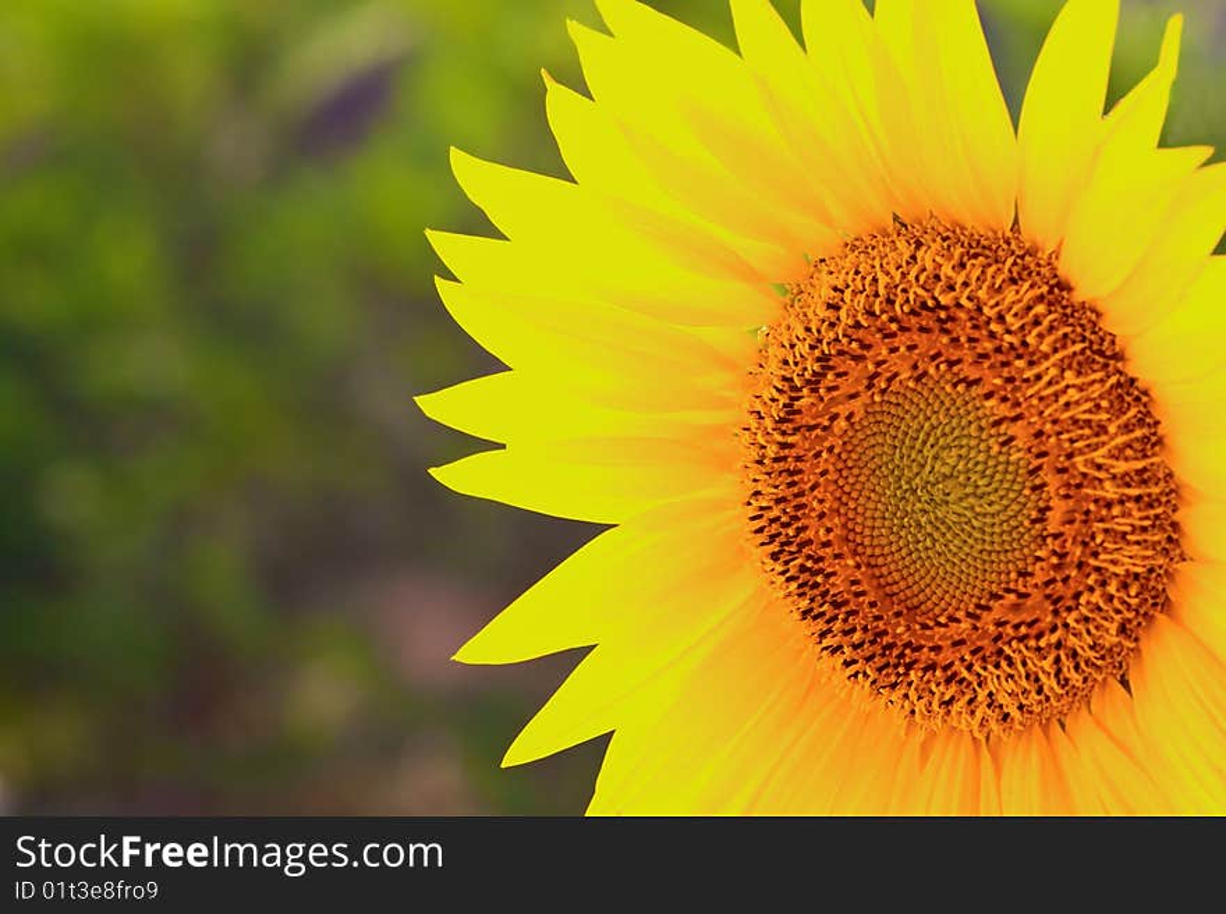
Query: How much distance separates the camera from the sunflower center disk florets? Answer in a sentence.
Result: The estimated depth of the sunflower center disk florets from the camera is 17.3 inches.
Query: Is the sunflower center disk florets more than 2 inches wide, edge to edge?
Result: Yep
Query: How far does the yellow petal at (605,282) lie from the point of view of this shot? Answer in a sentence.
Result: In this image, the depth of the yellow petal at (605,282) is roughly 17.9 inches.
Query: How much length does the yellow petal at (605,282) have? Answer in a sentence.
Result: At full length, the yellow petal at (605,282) measures close to 2.7 inches.
Query: how far the sunflower center disk florets at (959,479) from the yellow petal at (605,282)
Answer in a sentence.
Result: The distance separating the sunflower center disk florets at (959,479) and the yellow petal at (605,282) is roughly 3.1 inches.
